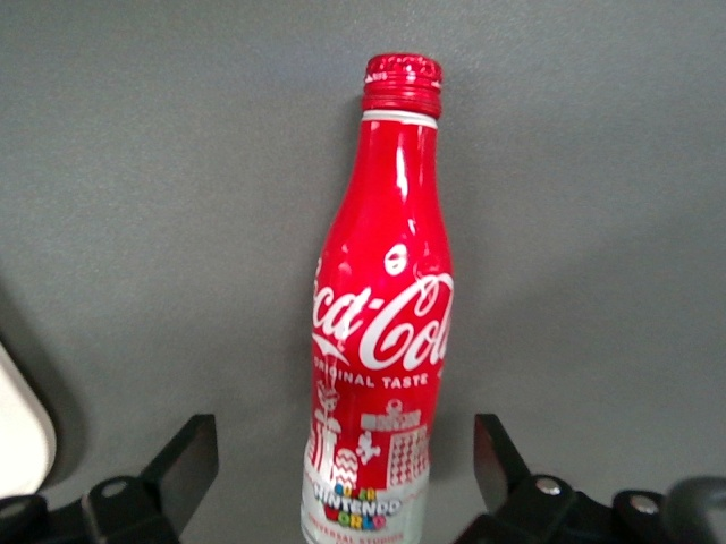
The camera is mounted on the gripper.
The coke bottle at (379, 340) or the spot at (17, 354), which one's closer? The coke bottle at (379, 340).
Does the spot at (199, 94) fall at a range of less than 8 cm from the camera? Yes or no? No.
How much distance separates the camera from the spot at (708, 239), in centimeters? 19.1 cm.
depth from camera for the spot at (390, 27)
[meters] 0.169 m.
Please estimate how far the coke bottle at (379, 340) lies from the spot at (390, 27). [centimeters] 12.0 cm.
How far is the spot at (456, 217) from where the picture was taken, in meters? 0.183 m.
